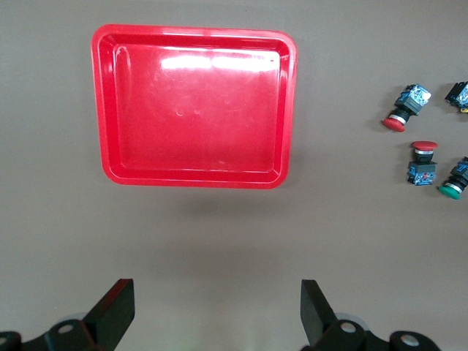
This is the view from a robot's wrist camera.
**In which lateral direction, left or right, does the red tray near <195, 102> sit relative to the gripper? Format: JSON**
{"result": "left"}

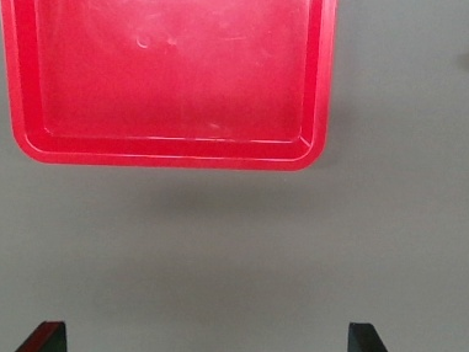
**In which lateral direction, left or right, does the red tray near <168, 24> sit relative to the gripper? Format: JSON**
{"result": "left"}

